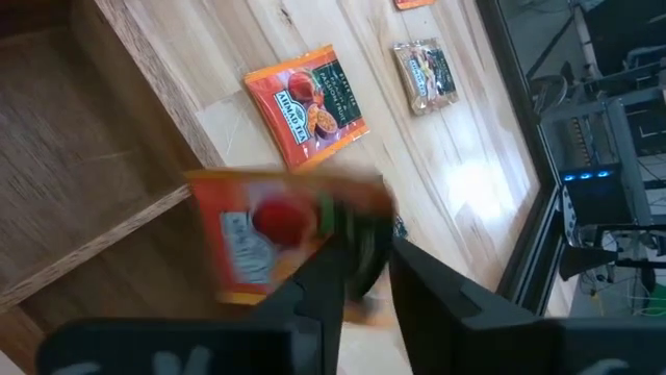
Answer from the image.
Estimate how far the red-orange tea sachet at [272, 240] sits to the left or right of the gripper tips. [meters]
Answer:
0.031 left
